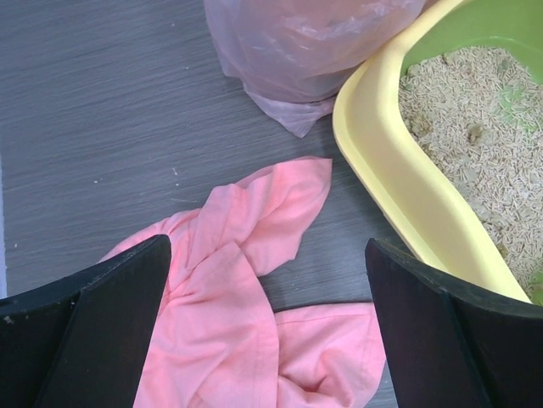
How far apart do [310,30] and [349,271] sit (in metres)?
0.25

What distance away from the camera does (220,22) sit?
30.6cm

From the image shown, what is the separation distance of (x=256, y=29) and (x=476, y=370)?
286 millimetres

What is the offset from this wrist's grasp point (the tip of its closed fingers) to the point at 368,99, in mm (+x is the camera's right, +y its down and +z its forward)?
(81, -104, 121)

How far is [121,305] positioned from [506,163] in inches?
16.33

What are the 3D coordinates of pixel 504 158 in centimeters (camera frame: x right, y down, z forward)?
(26.1, -5.3, 36.9)

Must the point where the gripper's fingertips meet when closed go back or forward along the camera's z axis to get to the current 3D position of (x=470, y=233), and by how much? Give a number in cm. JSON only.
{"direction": "forward", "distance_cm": 9.3}

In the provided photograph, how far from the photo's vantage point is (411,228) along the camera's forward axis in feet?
0.97

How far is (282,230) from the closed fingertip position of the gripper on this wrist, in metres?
0.23

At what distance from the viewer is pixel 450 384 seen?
8.1 cm

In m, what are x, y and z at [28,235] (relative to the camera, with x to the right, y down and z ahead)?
(-0.319, 0.040, 0.430)

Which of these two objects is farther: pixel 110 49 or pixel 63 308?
pixel 110 49

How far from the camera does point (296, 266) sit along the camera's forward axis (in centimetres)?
38.7

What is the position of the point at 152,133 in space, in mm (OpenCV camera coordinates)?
(-158, -94, 438)

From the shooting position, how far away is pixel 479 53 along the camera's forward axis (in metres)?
0.39

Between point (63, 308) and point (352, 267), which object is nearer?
point (63, 308)

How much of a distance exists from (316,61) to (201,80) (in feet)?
0.67

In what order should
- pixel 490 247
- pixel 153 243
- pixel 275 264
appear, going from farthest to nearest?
1. pixel 275 264
2. pixel 490 247
3. pixel 153 243

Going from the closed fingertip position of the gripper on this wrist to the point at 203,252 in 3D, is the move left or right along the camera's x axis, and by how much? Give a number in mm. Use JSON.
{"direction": "left", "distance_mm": 70}

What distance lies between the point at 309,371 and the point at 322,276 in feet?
0.33

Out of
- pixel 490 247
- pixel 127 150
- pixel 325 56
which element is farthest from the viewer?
pixel 127 150

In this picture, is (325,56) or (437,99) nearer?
(325,56)

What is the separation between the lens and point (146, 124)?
441 millimetres

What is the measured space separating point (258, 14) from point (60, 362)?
0.899 ft

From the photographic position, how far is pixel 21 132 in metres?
0.46

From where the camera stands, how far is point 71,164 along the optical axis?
44.3 cm

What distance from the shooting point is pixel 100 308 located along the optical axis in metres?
0.09
